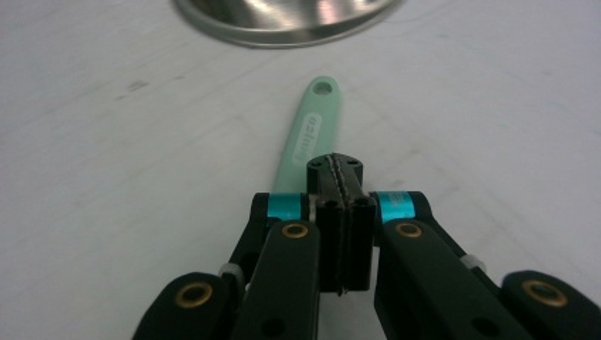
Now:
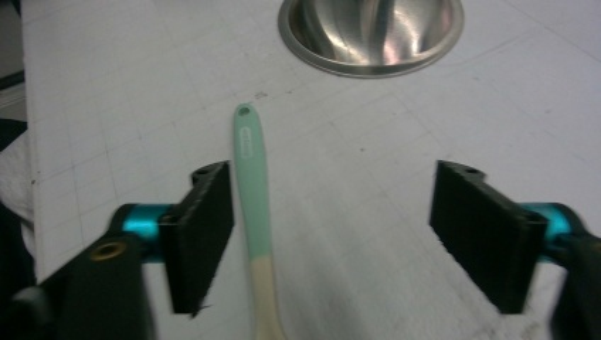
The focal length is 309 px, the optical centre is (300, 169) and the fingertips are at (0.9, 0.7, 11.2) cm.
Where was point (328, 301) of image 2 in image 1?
out of view
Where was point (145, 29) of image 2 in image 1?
out of view
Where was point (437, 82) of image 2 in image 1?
[391, 45]
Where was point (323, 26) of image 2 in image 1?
out of view
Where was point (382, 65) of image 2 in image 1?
[313, 27]
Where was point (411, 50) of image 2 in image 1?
[355, 2]
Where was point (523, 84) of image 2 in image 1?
[508, 37]
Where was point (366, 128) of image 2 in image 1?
[292, 119]
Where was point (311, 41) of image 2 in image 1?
[220, 6]
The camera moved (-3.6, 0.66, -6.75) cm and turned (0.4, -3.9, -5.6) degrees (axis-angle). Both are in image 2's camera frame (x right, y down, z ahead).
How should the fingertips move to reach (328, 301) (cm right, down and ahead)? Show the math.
Same point in image 1: out of view, so can't triangulate
Estimated depth ≈ 15.0 cm
Right of the camera = (x - centre x) × depth / focal length = (328 - 300) × 15.0 / 309 = 1.4 cm
Down from the camera = (y - centre y) × depth / focal length = (301 - 169) × 15.0 / 309 = 6.4 cm
From the fingertips = (right, down, depth) - fingertips = (1.4, 6.4, 15.0) - (0.9, 0.7, 11.2) = (0.5, 5.7, 3.8) cm
If I closed now, would that point be between the fingertips? no
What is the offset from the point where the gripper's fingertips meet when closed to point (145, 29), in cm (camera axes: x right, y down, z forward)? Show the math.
Same point in image 1: out of view, so can't triangulate
Estimated depth ≈ 27.3 cm
Right of the camera ≈ -13.8 cm
Down from the camera ≈ -12.6 cm
From the fingertips = (right, down, depth) - fingertips = (-13.8, -12.6, 27.3) - (0.9, 0.7, 11.2) = (-14.7, -13.3, 16.1) cm
If I closed now, would that point be between the fingertips? no
